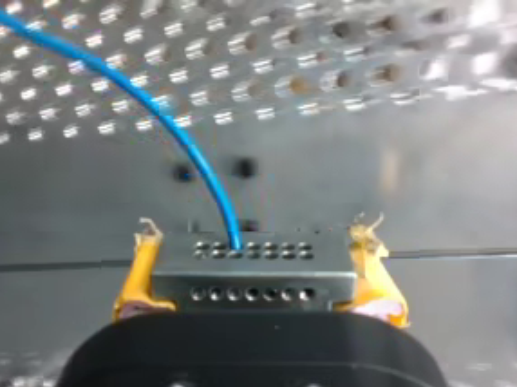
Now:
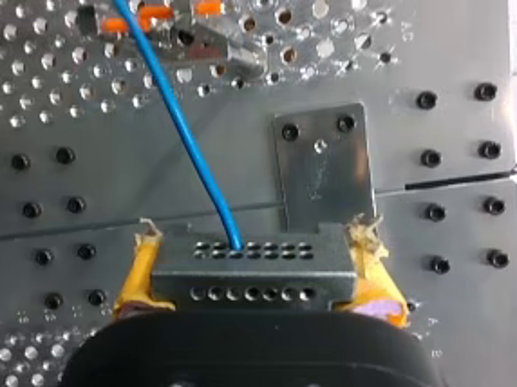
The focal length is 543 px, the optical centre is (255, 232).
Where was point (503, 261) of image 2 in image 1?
out of view
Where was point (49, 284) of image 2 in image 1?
hidden
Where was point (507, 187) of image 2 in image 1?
out of view
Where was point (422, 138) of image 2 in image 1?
out of view
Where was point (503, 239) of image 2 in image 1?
out of view
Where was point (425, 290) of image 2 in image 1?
out of view
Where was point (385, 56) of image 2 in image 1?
out of view
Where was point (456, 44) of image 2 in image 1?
out of view
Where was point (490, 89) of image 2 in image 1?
out of view
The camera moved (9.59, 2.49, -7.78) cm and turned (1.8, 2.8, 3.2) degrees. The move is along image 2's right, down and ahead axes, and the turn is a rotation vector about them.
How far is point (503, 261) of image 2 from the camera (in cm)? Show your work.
Same point in image 1: out of view, so can't triangulate
Depth ≈ 31.8 cm
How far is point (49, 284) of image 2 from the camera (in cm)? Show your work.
Same point in image 1: hidden, so can't triangulate
Depth ≈ 35.6 cm
